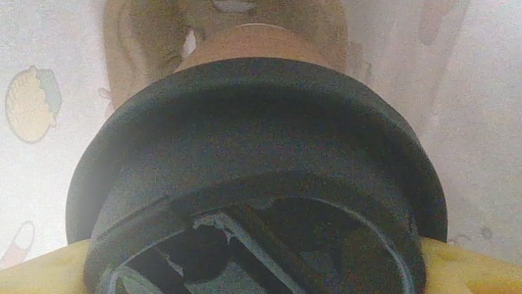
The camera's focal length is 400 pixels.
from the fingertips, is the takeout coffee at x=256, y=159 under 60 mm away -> yes
